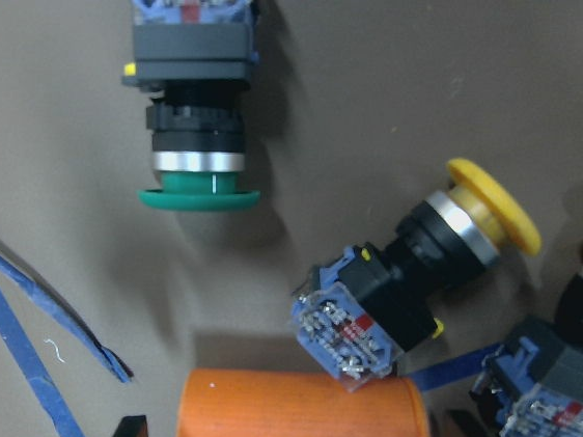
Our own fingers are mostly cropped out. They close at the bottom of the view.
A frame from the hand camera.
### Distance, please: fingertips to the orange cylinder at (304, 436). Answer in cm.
Looks like 0.9 cm.

